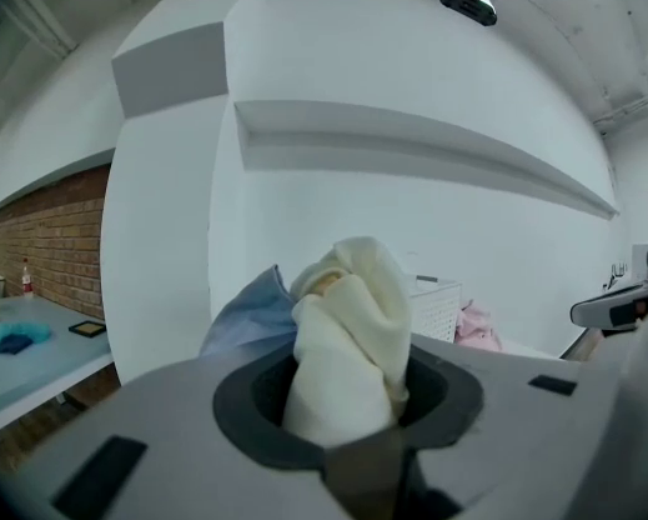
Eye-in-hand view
(1) Is point (181,166) nearer to the camera than point (417,171), or the other way round?
Solution: point (181,166)
(2) Depth to point (428,165), please. In cm, please. Leave out the unit.
Solution: 62.1
(3) Could you check if point (492,210) is closer to the camera than 30 cm? Return a boolean.
Solution: False
(4) distance camera point (495,140)
In cm, please. Leave out the unit.
Solution: 47.9
(5) depth of point (267,154)
In cm, please. Leave out the unit.
Solution: 57.4
(6) How far into the scene is point (451,85), counting from the camera in cm? Leave out the unit.
Solution: 43.9
